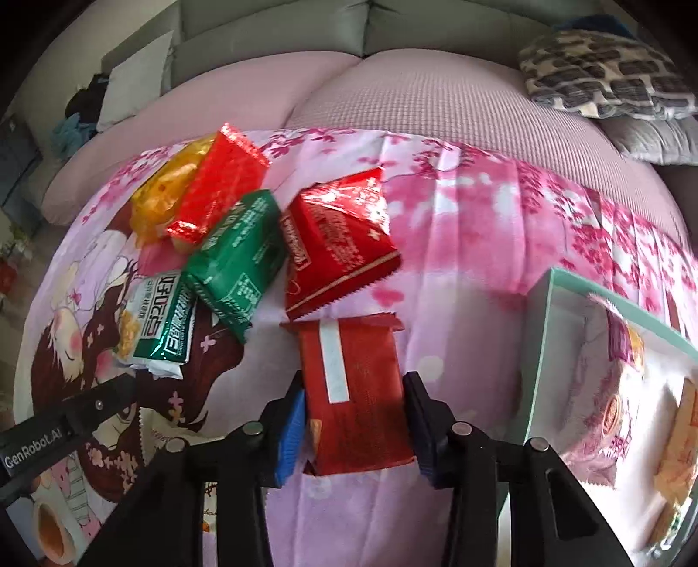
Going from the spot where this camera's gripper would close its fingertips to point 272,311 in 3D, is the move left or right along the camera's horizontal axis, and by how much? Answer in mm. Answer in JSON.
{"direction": "left", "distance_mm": 48}

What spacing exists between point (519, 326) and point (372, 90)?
0.345 metres

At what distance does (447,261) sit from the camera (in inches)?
6.07

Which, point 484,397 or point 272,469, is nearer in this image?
point 272,469

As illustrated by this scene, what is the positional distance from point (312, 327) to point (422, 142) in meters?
0.215

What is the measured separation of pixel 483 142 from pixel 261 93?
1.254ft

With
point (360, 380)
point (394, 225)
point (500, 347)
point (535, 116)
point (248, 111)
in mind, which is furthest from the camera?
point (248, 111)

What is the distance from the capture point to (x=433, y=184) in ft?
0.605

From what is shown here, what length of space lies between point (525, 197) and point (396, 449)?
0.209 metres

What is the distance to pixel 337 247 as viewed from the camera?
11.1 cm

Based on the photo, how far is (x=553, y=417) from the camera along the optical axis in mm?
108

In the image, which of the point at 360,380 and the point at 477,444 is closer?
the point at 477,444

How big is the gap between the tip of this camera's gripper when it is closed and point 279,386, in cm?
4.0

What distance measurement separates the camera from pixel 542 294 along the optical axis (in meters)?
0.115

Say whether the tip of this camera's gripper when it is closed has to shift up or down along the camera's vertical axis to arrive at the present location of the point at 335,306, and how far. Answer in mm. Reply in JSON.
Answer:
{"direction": "up", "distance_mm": 37}

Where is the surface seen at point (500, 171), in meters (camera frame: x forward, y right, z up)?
(0.190, 0.130, 0.121)

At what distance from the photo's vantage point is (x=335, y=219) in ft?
0.364

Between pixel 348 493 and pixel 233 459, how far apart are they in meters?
0.070

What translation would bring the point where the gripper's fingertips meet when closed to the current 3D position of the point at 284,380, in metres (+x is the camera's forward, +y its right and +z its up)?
(0.003, -0.037, -0.002)

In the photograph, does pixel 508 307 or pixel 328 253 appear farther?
pixel 508 307

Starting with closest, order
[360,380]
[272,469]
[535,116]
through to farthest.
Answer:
[272,469]
[360,380]
[535,116]

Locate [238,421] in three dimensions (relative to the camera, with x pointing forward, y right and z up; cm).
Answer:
(12.4, -6.1, -6.0)

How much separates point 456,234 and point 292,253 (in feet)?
0.349

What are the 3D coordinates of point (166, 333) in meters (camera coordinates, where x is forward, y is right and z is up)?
(0.123, -0.105, -0.014)

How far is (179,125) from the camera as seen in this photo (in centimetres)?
32.9

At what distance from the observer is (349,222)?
0.111 metres

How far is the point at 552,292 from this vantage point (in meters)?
0.122
